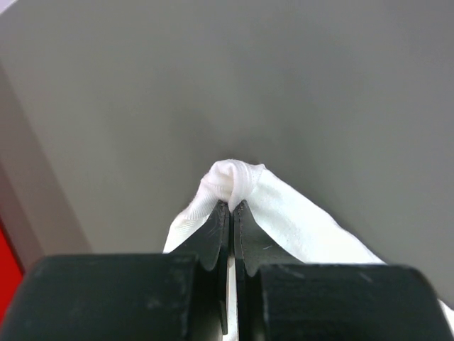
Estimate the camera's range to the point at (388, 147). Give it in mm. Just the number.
133
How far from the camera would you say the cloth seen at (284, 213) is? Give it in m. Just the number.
0.141
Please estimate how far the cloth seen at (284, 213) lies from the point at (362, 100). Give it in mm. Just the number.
68
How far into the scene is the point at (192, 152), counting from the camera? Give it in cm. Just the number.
15.7
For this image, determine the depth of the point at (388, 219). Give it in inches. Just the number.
5.3
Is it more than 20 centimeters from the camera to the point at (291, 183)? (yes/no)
no
